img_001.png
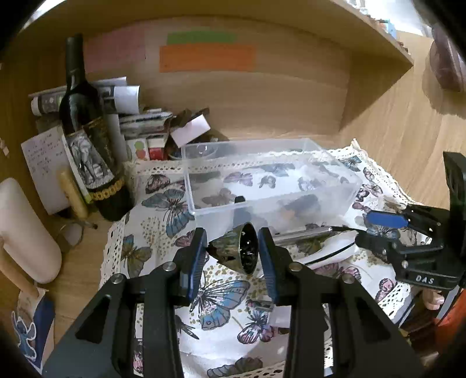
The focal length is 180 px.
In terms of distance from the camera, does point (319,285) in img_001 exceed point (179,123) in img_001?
no
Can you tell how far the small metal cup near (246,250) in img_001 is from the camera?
120 mm
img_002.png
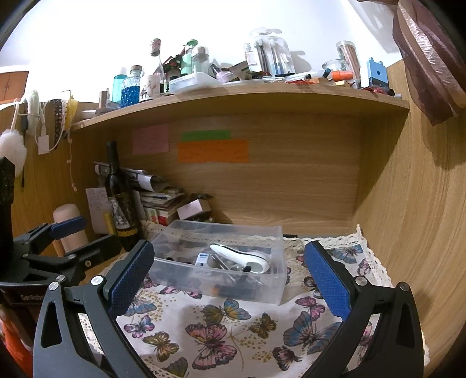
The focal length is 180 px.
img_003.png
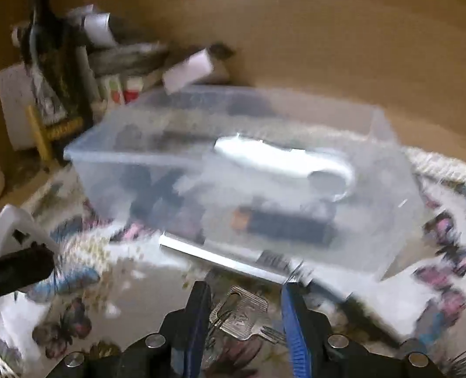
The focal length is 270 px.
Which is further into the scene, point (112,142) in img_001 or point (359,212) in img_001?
point (359,212) in img_001
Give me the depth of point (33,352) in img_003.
123 mm
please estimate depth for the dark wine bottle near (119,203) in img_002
377 mm
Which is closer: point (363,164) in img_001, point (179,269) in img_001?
point (179,269) in img_001
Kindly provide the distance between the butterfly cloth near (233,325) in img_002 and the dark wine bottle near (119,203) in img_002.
358 mm
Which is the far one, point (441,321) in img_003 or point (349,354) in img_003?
point (441,321) in img_003
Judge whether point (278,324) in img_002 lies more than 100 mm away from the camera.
yes
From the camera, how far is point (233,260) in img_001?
108 mm
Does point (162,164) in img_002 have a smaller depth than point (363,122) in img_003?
no
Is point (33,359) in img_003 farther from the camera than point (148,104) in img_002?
no
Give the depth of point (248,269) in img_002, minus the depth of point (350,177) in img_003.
117 mm
